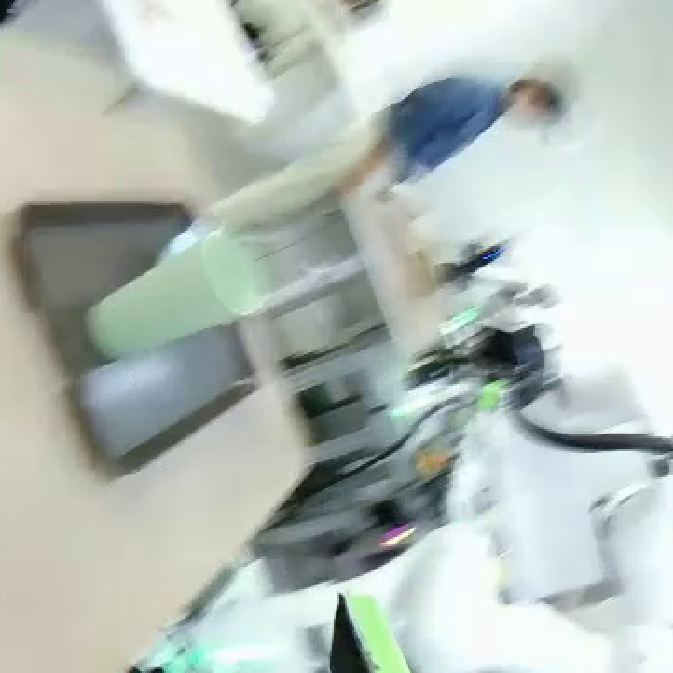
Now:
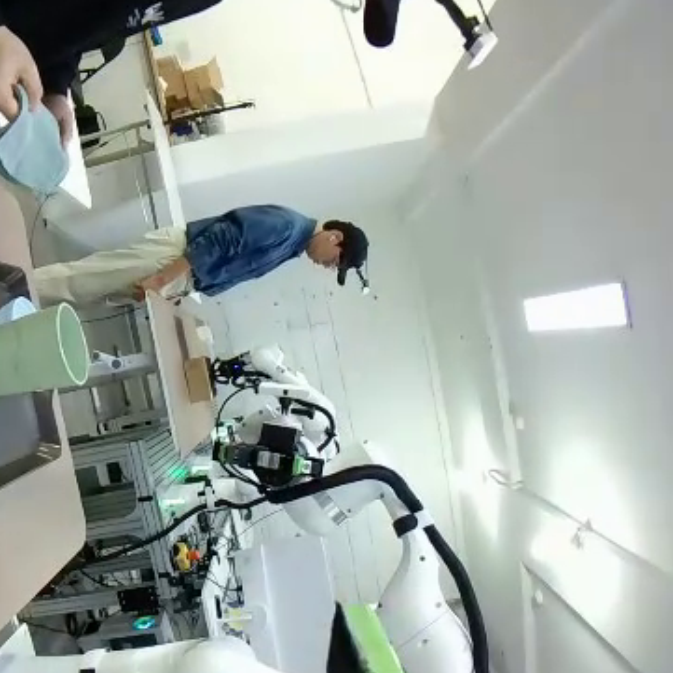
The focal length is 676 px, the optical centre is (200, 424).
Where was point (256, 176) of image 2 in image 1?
[435, 58]
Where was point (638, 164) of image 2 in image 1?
out of view
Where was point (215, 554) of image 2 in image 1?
[459, 456]
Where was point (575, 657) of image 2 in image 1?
out of view
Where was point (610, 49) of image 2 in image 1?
out of view
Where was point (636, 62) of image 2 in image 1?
out of view
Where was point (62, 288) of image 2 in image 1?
[258, 208]
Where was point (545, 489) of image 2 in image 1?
out of view
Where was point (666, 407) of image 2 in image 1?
out of view
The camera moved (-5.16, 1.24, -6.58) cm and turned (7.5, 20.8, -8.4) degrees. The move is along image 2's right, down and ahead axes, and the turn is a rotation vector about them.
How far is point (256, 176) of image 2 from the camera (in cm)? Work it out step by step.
Match in image 1: (435, 58)
Lens distortion: too large to triangulate
Depth by eye ≈ 412.9 cm
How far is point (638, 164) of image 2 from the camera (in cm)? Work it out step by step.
Match in image 1: out of view, so can't triangulate
Depth by eye ≈ 207.5 cm
